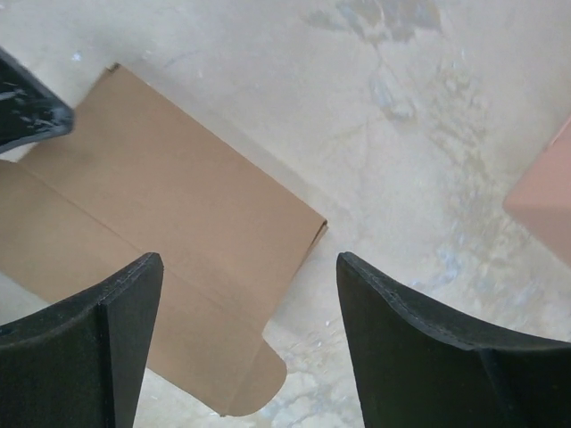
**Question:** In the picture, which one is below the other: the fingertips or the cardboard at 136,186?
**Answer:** The fingertips.

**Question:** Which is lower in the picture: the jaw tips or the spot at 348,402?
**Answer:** The spot at 348,402.

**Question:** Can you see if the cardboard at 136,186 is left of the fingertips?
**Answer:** Yes.

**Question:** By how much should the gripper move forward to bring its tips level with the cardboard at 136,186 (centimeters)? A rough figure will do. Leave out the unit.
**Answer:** 8

